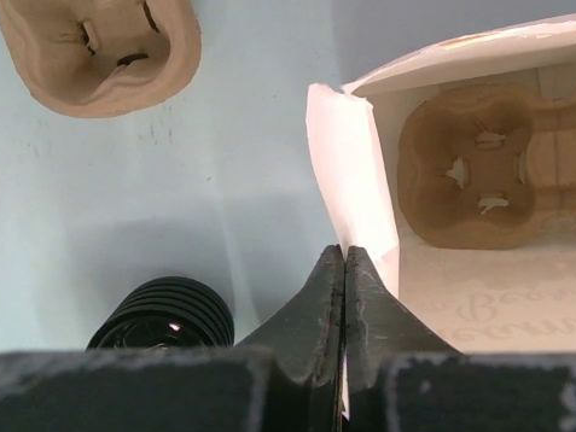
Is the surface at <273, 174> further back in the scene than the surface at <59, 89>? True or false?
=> True
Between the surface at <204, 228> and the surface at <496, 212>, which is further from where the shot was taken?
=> The surface at <204, 228>
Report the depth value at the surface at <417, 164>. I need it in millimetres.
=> Approximately 348 mm
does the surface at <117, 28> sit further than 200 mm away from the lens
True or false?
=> True
